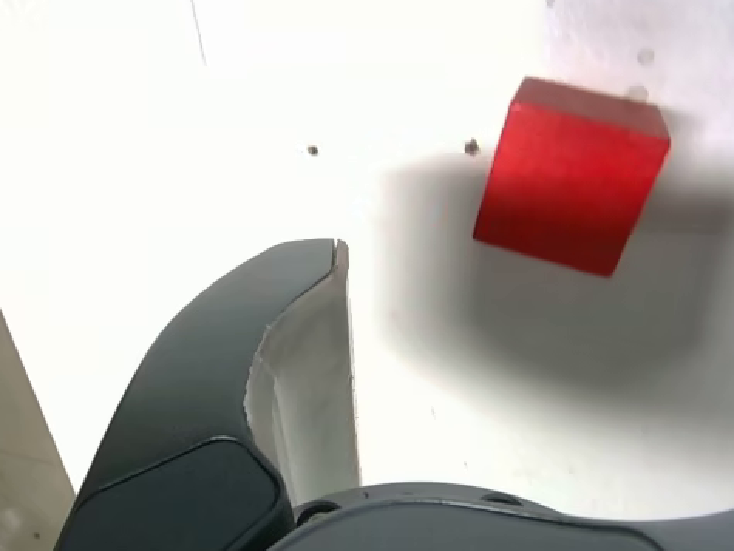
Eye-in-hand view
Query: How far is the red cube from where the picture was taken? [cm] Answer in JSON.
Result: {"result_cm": 16.2}
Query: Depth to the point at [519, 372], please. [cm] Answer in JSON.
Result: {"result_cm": 23.8}
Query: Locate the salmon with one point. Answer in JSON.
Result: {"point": null}
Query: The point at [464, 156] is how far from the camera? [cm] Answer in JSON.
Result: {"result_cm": 20.9}
